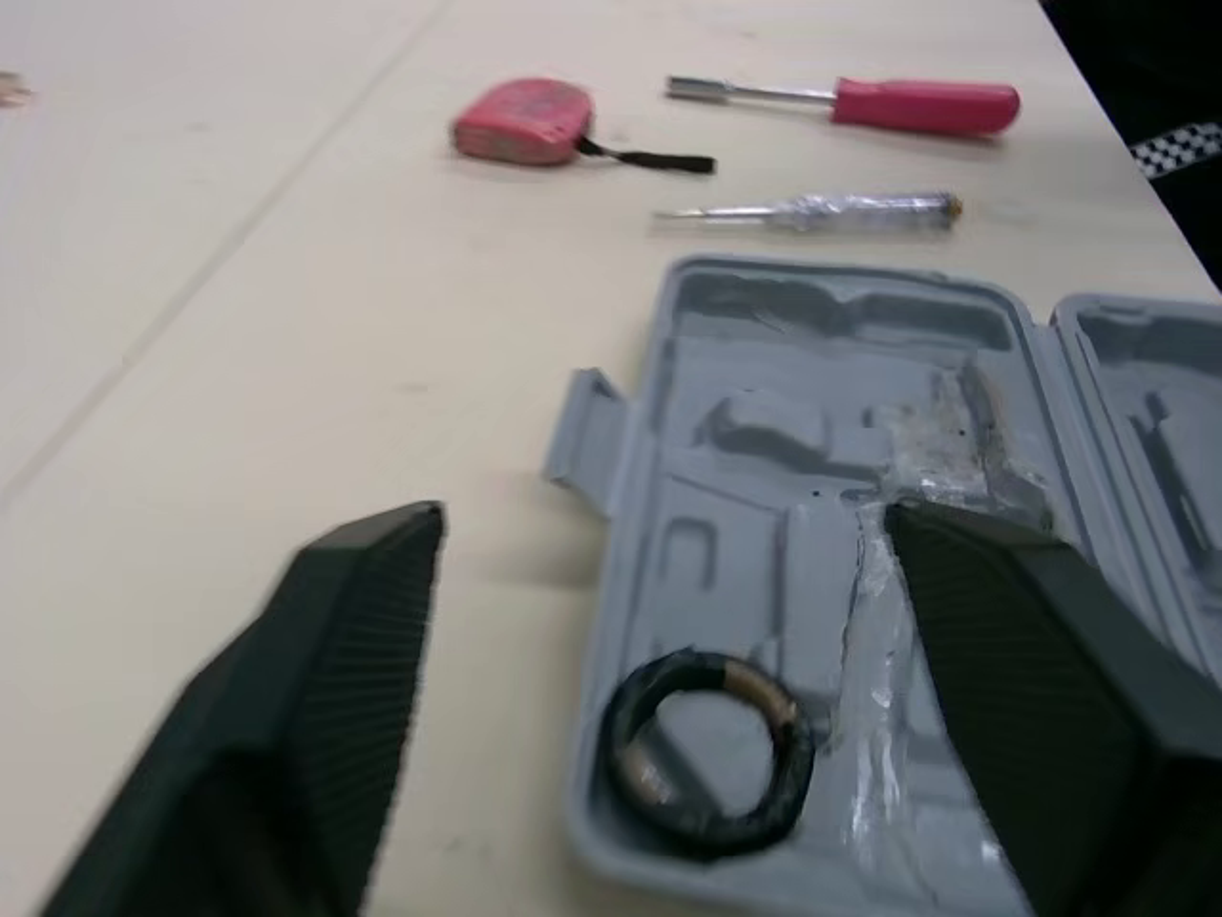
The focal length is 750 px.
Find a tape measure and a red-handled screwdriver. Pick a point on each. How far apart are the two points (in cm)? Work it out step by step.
Tape measure: pixel (527, 123), depth ≈ 35.2 cm
Red-handled screwdriver: pixel (923, 106), depth ≈ 36.5 cm
Difference in the image plane ≈ 19.5 cm
Depth difference = 36.5 − 35.2 = 1.3 cm
Straight-line distance = √(difference in the image plane² + depth difference²) = √(19.5² + 1.3²) = 19.5 cm
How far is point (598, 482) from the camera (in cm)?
19.2
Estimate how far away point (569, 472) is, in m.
0.184
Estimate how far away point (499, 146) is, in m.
0.358
